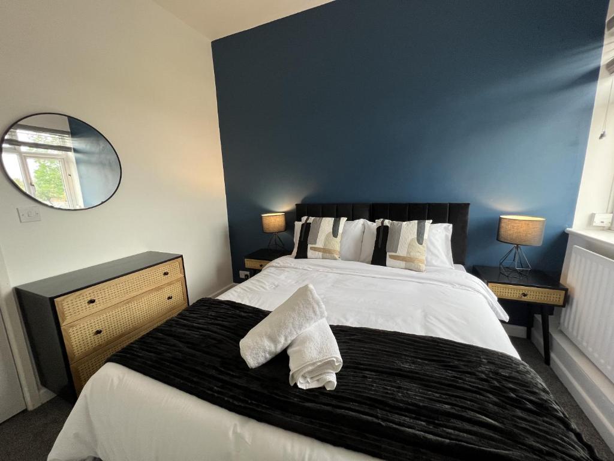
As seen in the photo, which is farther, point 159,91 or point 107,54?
point 159,91

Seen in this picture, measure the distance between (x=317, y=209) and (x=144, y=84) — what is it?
198 centimetres

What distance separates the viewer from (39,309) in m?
1.47

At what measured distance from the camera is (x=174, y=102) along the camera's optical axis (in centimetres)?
256

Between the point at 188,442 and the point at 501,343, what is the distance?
4.28ft

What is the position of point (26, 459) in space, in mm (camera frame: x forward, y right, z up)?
(1306, -1466, -1196)

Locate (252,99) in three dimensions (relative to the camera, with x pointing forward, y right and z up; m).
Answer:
(2.87, -0.63, 1.51)

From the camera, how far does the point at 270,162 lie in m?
2.92

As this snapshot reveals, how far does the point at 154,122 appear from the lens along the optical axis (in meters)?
2.38

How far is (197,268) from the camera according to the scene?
9.65 feet

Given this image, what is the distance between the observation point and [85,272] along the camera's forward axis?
5.97 ft

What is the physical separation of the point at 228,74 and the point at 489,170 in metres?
2.91

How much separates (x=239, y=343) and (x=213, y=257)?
2241 millimetres

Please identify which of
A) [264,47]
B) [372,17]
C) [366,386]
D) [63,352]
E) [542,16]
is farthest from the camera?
[264,47]

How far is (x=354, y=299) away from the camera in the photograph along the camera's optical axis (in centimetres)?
152

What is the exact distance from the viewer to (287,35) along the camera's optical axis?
259 centimetres

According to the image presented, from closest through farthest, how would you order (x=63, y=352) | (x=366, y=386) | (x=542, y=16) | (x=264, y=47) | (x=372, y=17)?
(x=366, y=386), (x=63, y=352), (x=542, y=16), (x=372, y=17), (x=264, y=47)

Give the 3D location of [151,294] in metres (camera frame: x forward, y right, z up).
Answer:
(1.97, -1.23, -0.51)

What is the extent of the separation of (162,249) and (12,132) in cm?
131

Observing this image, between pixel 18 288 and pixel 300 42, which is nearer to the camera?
pixel 18 288

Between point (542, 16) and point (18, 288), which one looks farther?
point (542, 16)

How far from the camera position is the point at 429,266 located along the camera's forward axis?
202 cm

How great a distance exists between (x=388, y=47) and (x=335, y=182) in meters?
1.28
